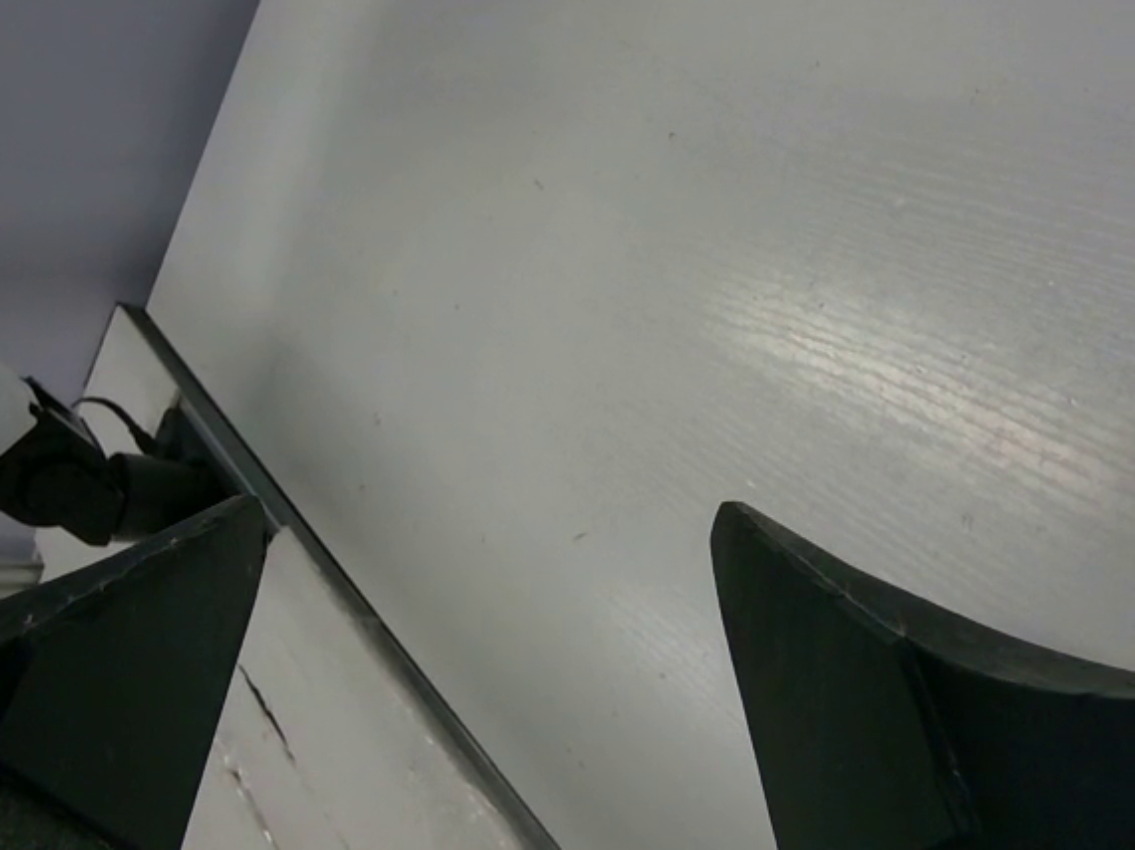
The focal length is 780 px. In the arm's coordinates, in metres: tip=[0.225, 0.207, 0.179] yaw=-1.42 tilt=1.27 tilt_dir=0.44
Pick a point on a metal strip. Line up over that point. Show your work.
Metal strip: pixel (239, 460)
Going straight down, the gripper lands at: (830, 573)
Gap right in the image ≈ -0.398 m
Gap up in the image ≈ 0.101 m
Image right, in the arm's axes = (cos(yaw), sin(yaw)) = (cos(-1.42), sin(-1.42)) = (0.150, -0.989)
Image up, in the arm's axes = (-sin(yaw), cos(yaw)) = (0.989, 0.150)
Move = gap right · image right + gap up · image up = -0.398 · (0.150, -0.989) + 0.101 · (0.989, 0.150) = (0.040, 0.409) m
Goal = tip + move = (0.225, 0.207) + (0.040, 0.409) = (0.265, 0.616) m
Length of the move = √(0.040² + 0.409²) = 0.411 m
Lined up already (within 0.02 m)? 0.411 ≥ 0.02, so no
